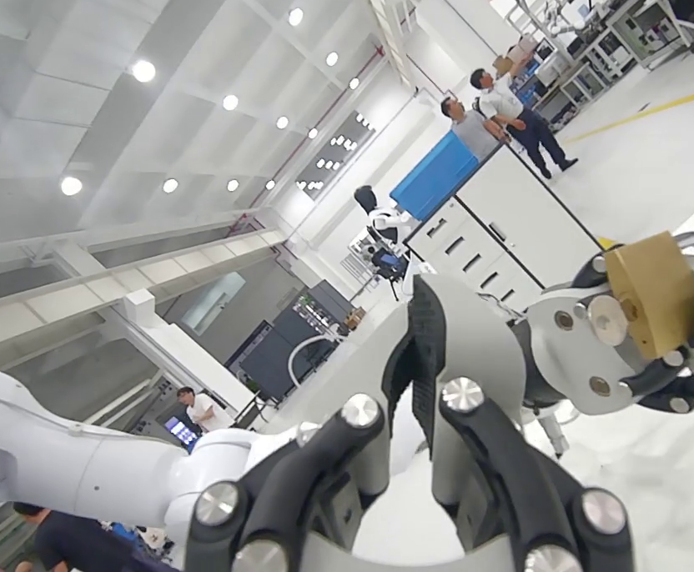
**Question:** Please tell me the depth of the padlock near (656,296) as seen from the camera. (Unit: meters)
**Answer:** 0.15 meters

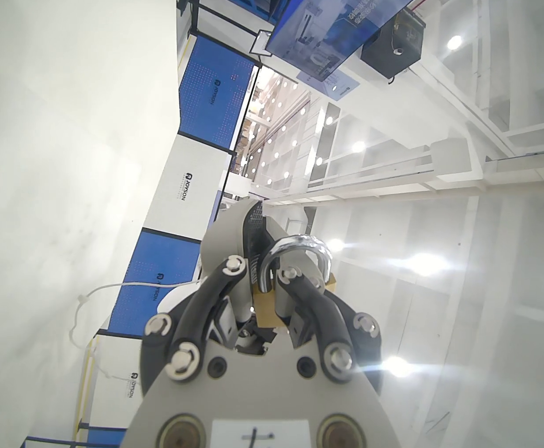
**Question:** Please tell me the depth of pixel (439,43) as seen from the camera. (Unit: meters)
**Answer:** 4.99 meters

